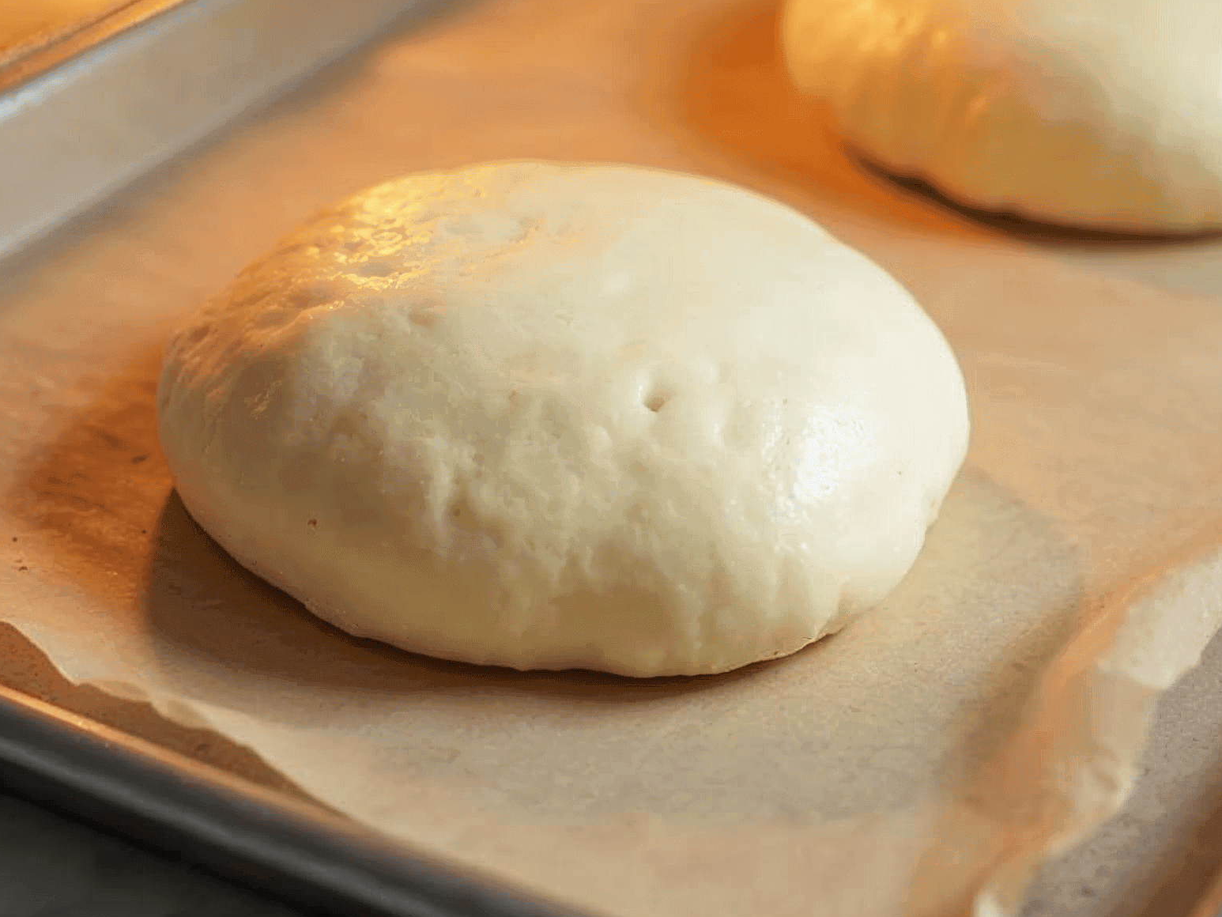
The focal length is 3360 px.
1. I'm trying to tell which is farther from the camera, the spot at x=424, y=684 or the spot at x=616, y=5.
the spot at x=616, y=5
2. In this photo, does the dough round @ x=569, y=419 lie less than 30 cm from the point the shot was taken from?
nope
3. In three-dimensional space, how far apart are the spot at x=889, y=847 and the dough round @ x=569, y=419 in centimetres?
11.4 cm
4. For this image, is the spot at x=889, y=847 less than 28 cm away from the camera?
nope
